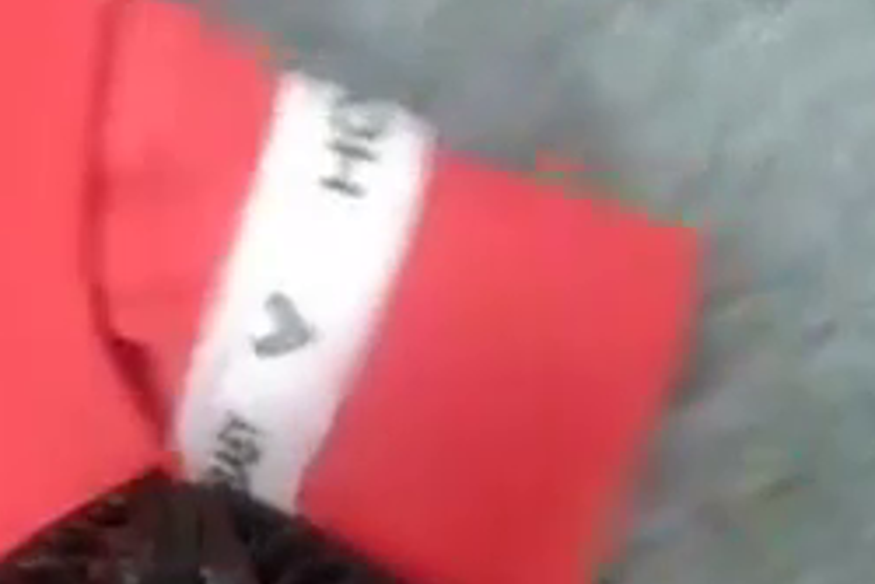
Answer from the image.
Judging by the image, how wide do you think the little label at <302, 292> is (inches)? 0.5in
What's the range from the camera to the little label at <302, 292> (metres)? About 0.116m.
